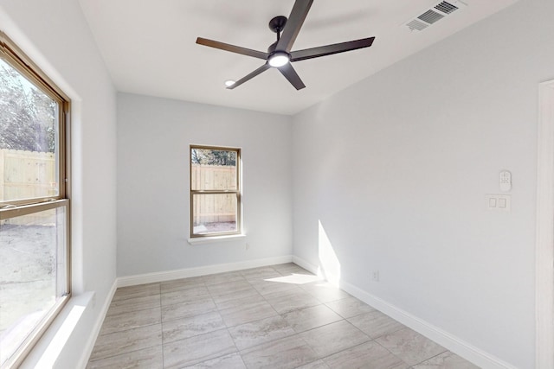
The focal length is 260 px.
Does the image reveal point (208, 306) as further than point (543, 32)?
Yes

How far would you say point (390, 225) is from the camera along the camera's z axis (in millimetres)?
2775

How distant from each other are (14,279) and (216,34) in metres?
2.15

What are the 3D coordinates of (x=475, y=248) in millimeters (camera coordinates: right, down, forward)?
(1595, 514, 2057)

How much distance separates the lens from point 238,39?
2.28 meters

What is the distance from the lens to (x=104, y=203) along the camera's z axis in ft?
8.84

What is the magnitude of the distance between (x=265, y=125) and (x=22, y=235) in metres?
3.57

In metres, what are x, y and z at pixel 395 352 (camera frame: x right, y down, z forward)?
(1.01, 1.43, 2.18)

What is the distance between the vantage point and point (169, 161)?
3.79 meters

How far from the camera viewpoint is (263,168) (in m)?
4.45

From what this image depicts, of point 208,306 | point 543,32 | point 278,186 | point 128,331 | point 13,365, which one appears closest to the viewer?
point 13,365

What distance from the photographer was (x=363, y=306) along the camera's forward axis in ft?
9.79

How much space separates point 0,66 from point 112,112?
2.37 m

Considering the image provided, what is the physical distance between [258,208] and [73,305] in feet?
9.40

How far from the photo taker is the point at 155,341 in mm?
2314

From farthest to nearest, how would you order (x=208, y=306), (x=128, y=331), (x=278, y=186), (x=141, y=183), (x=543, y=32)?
(x=278, y=186) → (x=141, y=183) → (x=208, y=306) → (x=128, y=331) → (x=543, y=32)

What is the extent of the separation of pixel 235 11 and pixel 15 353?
7.93ft

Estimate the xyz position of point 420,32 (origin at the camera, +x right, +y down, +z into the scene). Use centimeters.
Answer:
(121, -129, 217)

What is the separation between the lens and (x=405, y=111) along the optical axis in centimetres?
261

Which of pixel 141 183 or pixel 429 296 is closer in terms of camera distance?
pixel 429 296

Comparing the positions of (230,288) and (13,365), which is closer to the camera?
(13,365)

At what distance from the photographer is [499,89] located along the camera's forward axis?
191cm

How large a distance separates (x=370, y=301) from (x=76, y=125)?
3328mm
